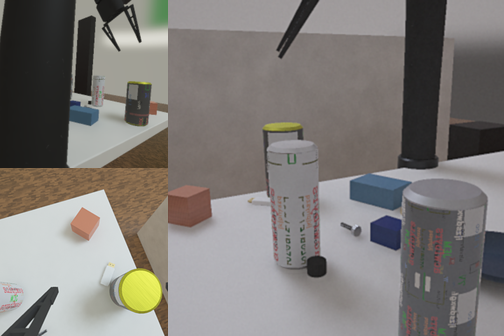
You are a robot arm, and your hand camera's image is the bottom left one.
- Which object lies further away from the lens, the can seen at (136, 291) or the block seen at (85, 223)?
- The block.
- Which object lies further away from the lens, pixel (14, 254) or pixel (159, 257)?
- Pixel (159, 257).
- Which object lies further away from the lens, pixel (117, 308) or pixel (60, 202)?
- Pixel (60, 202).
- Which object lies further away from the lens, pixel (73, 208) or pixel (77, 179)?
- Pixel (77, 179).
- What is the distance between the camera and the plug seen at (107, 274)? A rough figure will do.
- 0.37m.
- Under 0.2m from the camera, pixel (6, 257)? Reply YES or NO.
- NO.
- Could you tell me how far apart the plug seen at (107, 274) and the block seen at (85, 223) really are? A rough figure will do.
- 0.12m.
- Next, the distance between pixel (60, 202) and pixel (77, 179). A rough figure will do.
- 0.79m.
